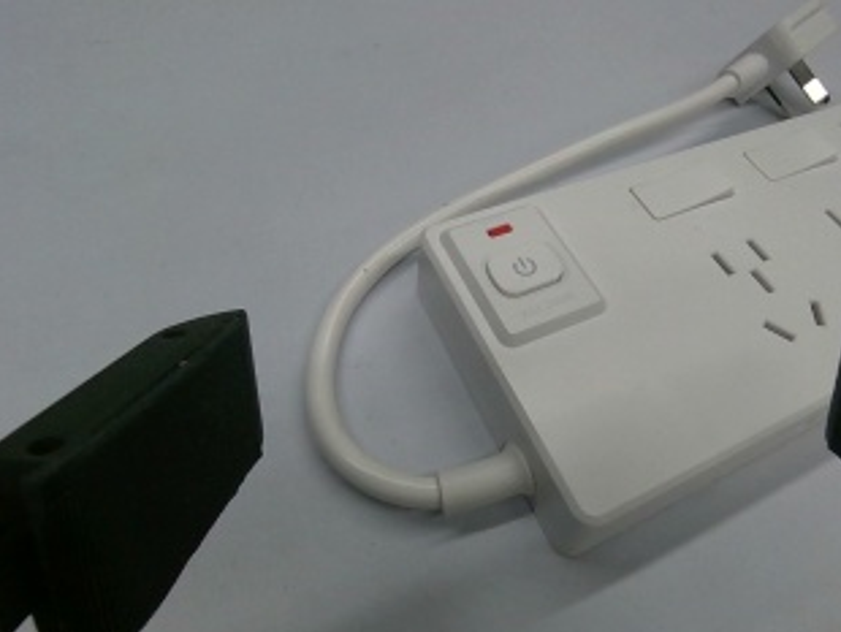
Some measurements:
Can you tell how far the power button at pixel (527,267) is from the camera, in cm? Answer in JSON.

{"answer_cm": 14.8}

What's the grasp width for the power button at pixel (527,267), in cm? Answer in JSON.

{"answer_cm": 1.9}

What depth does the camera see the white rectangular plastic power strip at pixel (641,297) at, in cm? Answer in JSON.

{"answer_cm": 15.0}

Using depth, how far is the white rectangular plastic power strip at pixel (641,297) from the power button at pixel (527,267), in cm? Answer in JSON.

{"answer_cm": 3.0}

